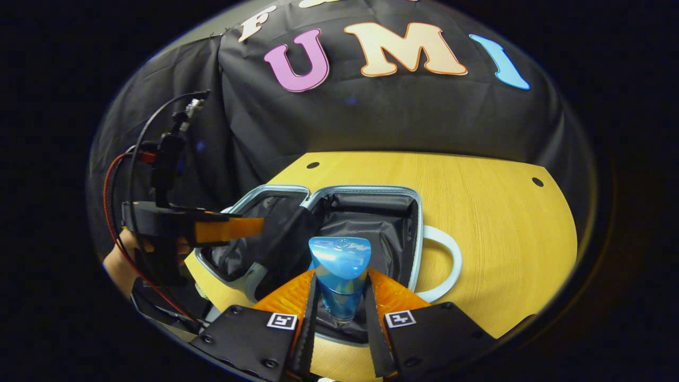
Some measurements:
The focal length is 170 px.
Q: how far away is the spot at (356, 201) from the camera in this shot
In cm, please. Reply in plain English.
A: The spot at (356, 201) lies at roughly 39.2 cm from the camera.
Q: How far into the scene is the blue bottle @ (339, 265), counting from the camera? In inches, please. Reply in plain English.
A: Measured from the camera, the blue bottle @ (339, 265) is 3.8 in away.
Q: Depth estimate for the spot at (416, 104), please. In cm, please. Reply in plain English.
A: From where the picture was taken, the spot at (416, 104) is about 46.1 cm away.
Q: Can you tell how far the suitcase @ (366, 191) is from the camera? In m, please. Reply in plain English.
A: From where the picture was taken, the suitcase @ (366, 191) is about 0.376 m away.
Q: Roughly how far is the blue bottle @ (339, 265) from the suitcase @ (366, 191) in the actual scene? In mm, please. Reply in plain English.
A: The estimated distance from the suitcase @ (366, 191) to the blue bottle @ (339, 265) is 293 mm.
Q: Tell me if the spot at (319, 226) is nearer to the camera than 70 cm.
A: yes
